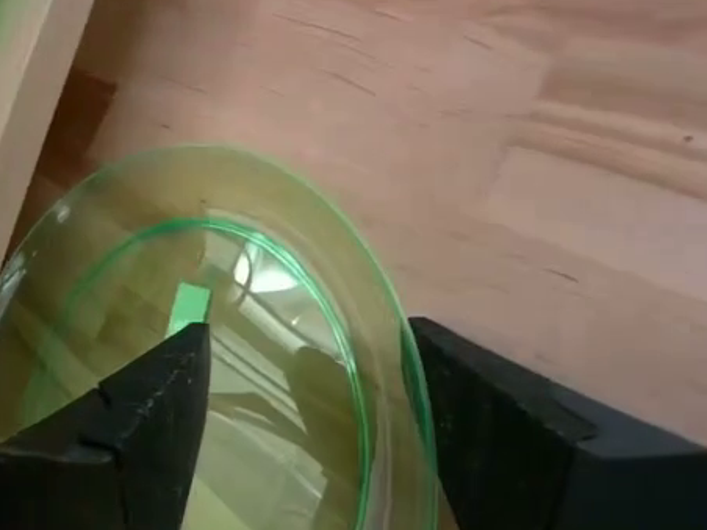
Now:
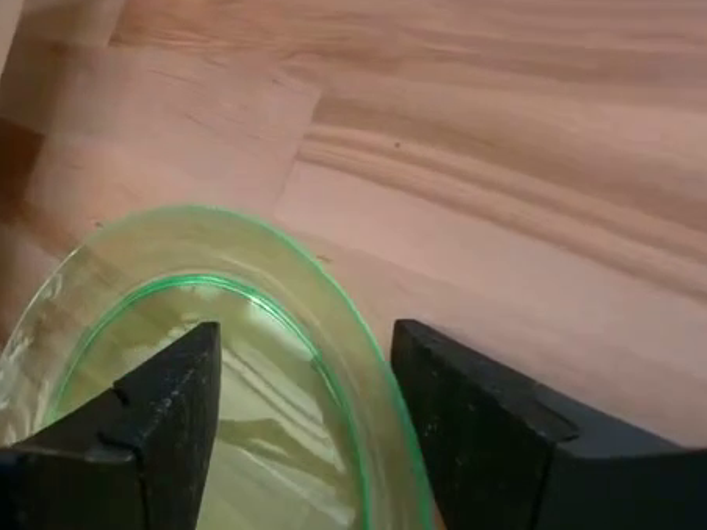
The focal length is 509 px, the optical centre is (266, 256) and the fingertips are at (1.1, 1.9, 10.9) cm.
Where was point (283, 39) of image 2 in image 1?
out of view
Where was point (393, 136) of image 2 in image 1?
[678, 126]
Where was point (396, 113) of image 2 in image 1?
[682, 95]
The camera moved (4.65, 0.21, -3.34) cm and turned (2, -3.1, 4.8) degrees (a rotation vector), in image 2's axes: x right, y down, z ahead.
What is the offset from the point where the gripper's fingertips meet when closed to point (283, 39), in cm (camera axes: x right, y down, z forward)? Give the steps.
Match in image 1: out of view, so can't triangulate
Depth ≈ 14.7 cm
Right of the camera = (x - centre x) × depth / focal length = (283 - 266) × 14.7 / 509 = 0.5 cm
Down from the camera = (y - centre y) × depth / focal length = (39 - 256) × 14.7 / 509 = -6.3 cm
Offset = (right, down, depth) - fingertips = (0.5, -6.3, 14.7) - (1.1, 1.9, 10.9) = (-0.6, -8.2, 3.8) cm
Would the fingertips close on that exact spot? no
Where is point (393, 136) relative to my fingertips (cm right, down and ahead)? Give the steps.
Match in image 1: (678, 126)
Lens distortion: small
Without the rotation = (678, 126) rotated by (-2, 3.1, -4.8) degrees = (709, 103)
Parallax in x = 709 - 393 = 316 px
Pixels from centre = 709 - 266 = 443 px
Depth = (focal length × move right - pixels from centre × move ahead) / parallax = (509 × 4.65 - 443 × (-3.34)) / 316 = (2366.85 - (-1479.62)) / 316 = 3846.47 / 316 = 12.2 cm
Right of the camera = (x - centre x) × depth / focal length = (393 - 266) × 12.2 / 509 = 3.0 cm
Down from the camera = (y - centre y) × depth / focal length = (136 - 256) × 12.2 / 509 = -2.9 cm
Offset = (right, down, depth) - fingertips = (3.0, -2.9, 12.2) - (1.1, 1.9, 10.9) = (1.9, -4.8, 1.3) cm
Would the fingertips close on that exact spot? no
